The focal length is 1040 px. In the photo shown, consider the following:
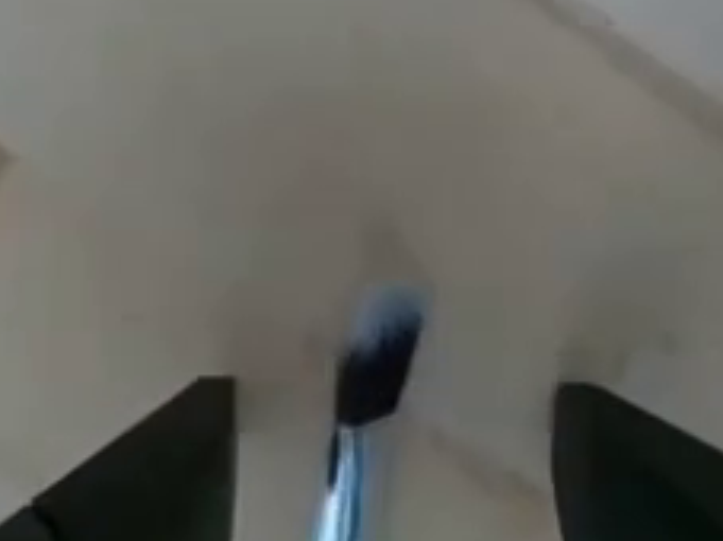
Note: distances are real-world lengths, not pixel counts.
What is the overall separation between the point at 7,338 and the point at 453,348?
0.048 meters

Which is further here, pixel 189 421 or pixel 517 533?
pixel 517 533

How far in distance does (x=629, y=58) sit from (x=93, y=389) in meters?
0.065

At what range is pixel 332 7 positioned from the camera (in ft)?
0.327

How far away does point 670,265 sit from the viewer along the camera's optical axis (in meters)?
0.107

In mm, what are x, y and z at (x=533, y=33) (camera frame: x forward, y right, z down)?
(100, 16, -23)

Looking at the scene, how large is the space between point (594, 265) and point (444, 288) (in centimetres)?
1.5

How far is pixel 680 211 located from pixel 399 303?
30 millimetres

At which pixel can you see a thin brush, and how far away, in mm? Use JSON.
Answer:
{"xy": [348, 488], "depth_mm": 114}

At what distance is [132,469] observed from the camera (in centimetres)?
8.1

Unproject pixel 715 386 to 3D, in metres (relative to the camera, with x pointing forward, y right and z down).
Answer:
(0.110, 0.037, 0.012)

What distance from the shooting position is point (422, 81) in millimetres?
102

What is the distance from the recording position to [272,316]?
0.356ft

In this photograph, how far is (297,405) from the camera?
111 millimetres

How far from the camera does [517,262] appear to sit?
0.107 m

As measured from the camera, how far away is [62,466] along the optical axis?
113 millimetres
